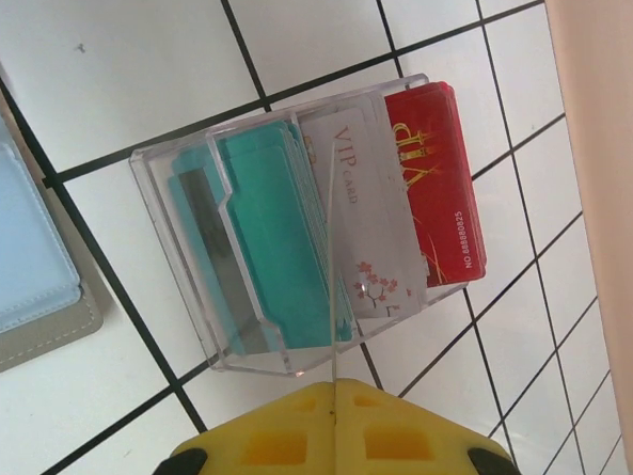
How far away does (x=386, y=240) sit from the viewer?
177 millimetres

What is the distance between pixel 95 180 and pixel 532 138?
336mm

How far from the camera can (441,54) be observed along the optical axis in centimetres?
28.5

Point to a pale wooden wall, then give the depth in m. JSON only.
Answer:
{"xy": [614, 148], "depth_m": 0.396}

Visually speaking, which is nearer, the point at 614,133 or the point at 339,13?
the point at 339,13

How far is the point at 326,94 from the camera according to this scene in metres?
0.231

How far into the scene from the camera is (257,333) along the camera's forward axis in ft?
0.580

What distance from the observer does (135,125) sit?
0.177 m

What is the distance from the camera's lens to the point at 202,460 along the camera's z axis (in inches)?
2.39

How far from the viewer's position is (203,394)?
7.71 inches

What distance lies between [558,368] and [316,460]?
0.425 m

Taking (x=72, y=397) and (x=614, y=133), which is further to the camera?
(x=614, y=133)

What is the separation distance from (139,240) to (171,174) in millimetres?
32

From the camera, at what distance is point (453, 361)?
30.3cm

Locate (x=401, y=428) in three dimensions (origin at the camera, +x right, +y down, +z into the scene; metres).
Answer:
(0.014, 0.032, 0.069)

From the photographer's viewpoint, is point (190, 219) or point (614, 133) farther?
point (614, 133)

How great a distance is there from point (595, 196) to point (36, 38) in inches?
18.34

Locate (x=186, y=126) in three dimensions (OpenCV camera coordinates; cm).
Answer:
(-5.8, -4.9, 18.9)
